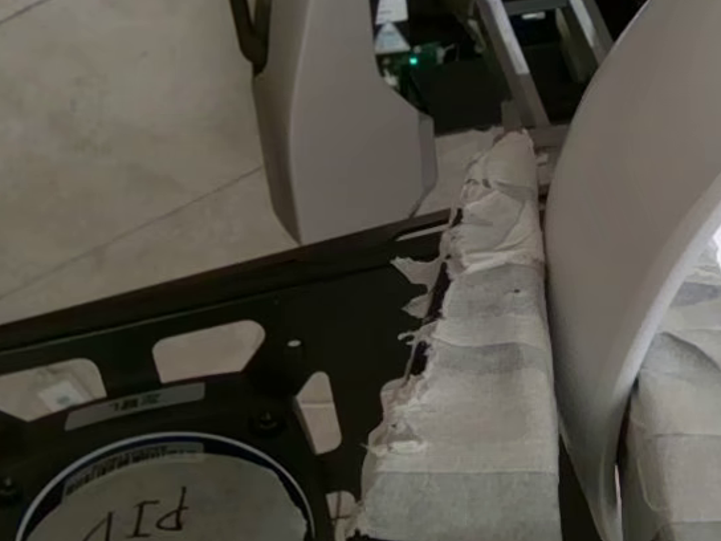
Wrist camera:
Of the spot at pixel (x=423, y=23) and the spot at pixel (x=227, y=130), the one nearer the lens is the spot at pixel (x=423, y=23).
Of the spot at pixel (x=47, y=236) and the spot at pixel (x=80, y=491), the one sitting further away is the spot at pixel (x=47, y=236).
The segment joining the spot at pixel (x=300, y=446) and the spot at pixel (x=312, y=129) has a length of 0.70 meters.
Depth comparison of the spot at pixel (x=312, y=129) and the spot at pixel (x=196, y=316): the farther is the spot at pixel (x=312, y=129).
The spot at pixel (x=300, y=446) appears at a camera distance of 0.28 meters.
